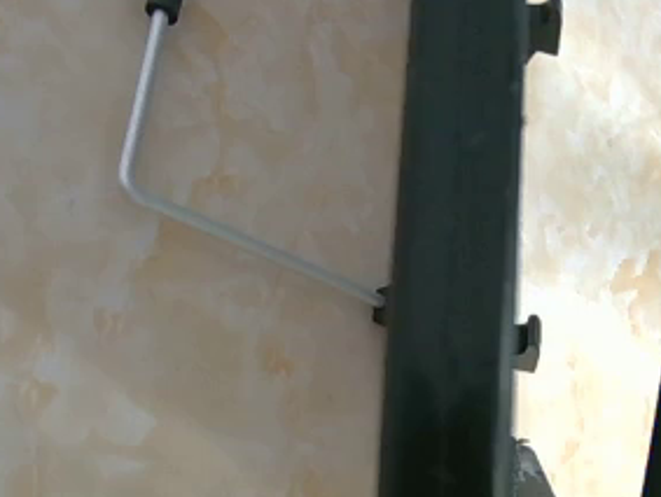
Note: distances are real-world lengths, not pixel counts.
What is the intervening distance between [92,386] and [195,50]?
118 mm

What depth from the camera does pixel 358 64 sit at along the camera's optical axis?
1.192ft

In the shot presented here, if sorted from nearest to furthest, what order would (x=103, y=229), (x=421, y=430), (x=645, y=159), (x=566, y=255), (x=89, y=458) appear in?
(x=421, y=430)
(x=89, y=458)
(x=103, y=229)
(x=566, y=255)
(x=645, y=159)

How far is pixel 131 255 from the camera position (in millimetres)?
286

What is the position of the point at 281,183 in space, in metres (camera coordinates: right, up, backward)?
(-0.016, 0.022, -0.327)

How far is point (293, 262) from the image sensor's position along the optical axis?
31.9cm

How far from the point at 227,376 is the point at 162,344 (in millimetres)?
24

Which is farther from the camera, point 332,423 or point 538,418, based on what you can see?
point 538,418

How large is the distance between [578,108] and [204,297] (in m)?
0.239

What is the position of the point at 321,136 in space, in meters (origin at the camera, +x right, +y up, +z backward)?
(-0.002, 0.040, -0.343)

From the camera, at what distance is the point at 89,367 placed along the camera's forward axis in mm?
269

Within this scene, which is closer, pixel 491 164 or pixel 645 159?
pixel 491 164

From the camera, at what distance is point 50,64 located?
286 mm

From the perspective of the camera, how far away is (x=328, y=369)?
0.319 meters

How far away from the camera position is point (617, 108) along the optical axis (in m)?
0.473

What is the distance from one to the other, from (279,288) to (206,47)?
0.083 m

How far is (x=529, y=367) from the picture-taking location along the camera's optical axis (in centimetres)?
38.0

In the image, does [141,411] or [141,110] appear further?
[141,110]

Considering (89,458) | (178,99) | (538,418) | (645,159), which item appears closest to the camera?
(89,458)

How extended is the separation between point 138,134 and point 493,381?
254 mm

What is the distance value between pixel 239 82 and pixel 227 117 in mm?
15

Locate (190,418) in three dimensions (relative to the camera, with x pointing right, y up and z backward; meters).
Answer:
(-0.042, -0.052, -0.283)

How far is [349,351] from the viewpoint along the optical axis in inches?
12.83
